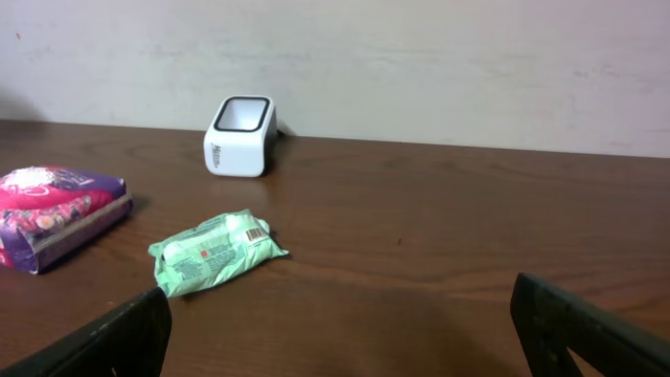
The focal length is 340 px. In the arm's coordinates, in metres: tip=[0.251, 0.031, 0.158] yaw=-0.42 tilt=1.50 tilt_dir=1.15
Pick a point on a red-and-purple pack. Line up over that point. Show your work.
Red-and-purple pack: pixel (61, 203)
Going straight down, the gripper lands: below the image
Offset right in the image ≈ -0.273 m
Offset up in the image ≈ 0.220 m
Image right, in the arm's axes = (cos(yaw), sin(yaw)) = (cos(-0.42), sin(-0.42)) = (0.913, -0.408)
Image up, in the arm's axes = (-sin(yaw), cos(yaw)) = (0.408, 0.913)
Move = offset right * image right + offset up * image up = -0.273 * (0.913, -0.408) + 0.220 * (0.408, 0.913) = (-0.159, 0.312) m
Goal = tip + move = (0.251, 0.031) + (-0.159, 0.312) = (0.092, 0.343) m
Distance to move = sqrt((-0.159)^2 + 0.312^2) = 0.350 m
Lined up to begin with (within 0.02 m)? 0.350 >= 0.02, so no
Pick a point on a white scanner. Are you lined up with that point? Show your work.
White scanner: pixel (241, 135)
Going straight down, the gripper lands: below the image
Offset right in the image ≈ -0.128 m
Offset up in the image ≈ 0.381 m
Image right, in the arm's axes = (cos(yaw), sin(yaw)) = (cos(-0.42), sin(-0.42)) = (0.913, -0.408)
Image up, in the arm's axes = (-sin(yaw), cos(yaw)) = (0.408, 0.913)
Move = offset right * image right + offset up * image up = -0.128 * (0.913, -0.408) + 0.381 * (0.408, 0.913) = (0.039, 0.400) m
Goal = tip + move = (0.251, 0.031) + (0.039, 0.400) = (0.290, 0.431) m
Distance to move = sqrt(0.039^2 + 0.400^2) = 0.402 m
Lined up (within 0.02 m)? 0.402 >= 0.02, so no
